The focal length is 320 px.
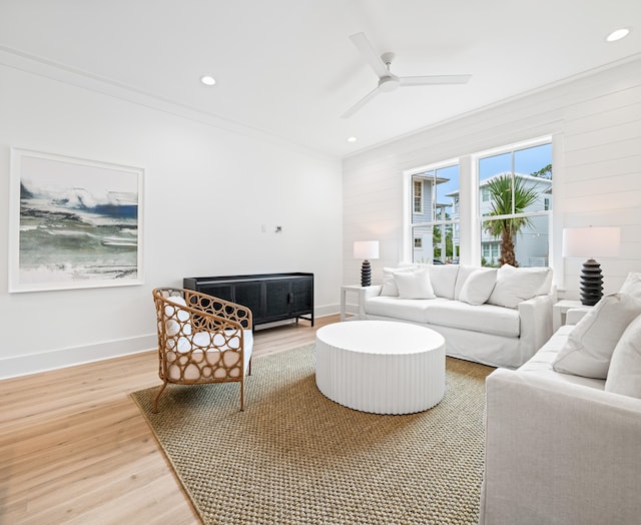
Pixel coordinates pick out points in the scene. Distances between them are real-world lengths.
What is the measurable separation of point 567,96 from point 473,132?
0.96 m

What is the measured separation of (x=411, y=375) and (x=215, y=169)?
10.9 feet

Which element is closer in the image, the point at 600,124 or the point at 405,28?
the point at 405,28

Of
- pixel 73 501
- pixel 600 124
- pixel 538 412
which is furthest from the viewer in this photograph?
pixel 600 124

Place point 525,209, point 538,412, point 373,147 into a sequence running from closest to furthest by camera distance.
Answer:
point 538,412 < point 525,209 < point 373,147

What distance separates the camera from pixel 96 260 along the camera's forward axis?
313 centimetres

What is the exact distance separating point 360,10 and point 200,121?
7.73 feet

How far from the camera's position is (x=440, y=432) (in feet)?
6.13

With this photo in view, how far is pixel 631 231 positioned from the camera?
288cm

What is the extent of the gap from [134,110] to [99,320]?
221 centimetres

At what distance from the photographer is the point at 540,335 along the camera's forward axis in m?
2.81

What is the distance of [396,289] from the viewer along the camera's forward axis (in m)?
4.14

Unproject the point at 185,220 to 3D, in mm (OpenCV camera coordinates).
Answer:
(-1600, -494, 3750)

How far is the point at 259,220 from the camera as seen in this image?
4.45m

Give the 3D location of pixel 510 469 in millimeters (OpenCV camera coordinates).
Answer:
(623, 679, 1036)

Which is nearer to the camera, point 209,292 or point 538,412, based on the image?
point 538,412

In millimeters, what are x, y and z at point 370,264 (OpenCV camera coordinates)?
(808, 24, 5145)

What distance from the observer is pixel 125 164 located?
3.30m

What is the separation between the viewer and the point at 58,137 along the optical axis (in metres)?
2.93

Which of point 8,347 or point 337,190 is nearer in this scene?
point 8,347

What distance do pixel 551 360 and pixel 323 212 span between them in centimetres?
404

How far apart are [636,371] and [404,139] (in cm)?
428

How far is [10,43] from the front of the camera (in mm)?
2576
